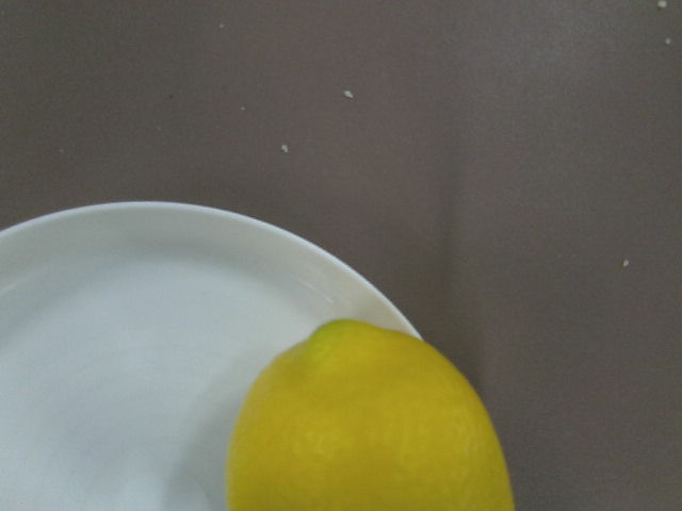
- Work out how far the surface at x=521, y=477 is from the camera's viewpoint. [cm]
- 16.2cm.
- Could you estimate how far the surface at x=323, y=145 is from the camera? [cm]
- 16.3cm.
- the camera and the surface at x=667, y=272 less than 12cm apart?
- No.
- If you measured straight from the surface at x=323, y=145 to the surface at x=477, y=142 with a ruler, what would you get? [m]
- 0.052m.
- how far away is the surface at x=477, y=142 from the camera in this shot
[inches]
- 6.6in.
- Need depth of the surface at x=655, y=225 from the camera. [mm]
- 169mm.
